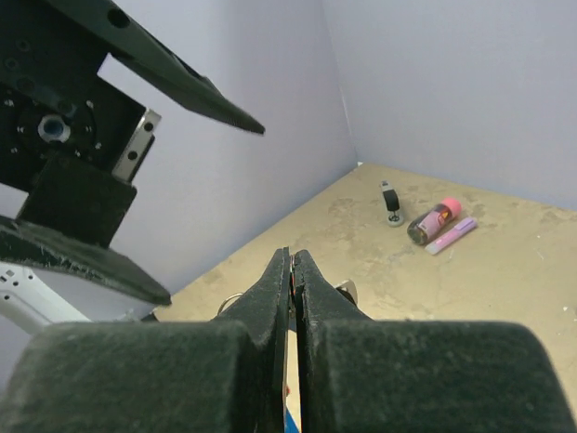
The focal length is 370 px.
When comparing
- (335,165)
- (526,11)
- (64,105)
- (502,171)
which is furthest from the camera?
(335,165)

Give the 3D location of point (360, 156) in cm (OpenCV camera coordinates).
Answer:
(21.9, -18.1, 110.0)

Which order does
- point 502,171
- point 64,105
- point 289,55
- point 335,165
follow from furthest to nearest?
point 335,165, point 289,55, point 502,171, point 64,105

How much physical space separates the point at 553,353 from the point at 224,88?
2.511 ft

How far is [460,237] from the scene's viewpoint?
70.4 centimetres

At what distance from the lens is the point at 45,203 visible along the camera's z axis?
0.623 feet

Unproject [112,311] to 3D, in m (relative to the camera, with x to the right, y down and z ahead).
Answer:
(-0.393, 0.213, 0.815)

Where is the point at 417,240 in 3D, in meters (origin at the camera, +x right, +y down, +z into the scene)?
(0.256, 0.047, 0.717)

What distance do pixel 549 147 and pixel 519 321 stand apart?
33.9cm

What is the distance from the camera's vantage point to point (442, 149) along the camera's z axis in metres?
0.845

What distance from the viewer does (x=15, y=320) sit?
0.453 meters

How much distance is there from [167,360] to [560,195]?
840 mm

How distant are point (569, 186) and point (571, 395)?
1.310 feet

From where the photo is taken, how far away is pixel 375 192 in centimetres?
93.4

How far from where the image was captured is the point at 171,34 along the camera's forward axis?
0.724 m

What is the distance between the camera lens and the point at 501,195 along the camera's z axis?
768 mm

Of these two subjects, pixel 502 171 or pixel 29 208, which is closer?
pixel 29 208

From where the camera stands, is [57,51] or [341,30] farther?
[341,30]

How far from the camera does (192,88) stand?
6.63 inches

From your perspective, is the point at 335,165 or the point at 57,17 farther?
the point at 335,165

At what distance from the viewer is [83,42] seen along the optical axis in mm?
179

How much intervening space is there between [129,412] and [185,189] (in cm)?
83.1

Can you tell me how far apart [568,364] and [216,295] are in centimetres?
62.4
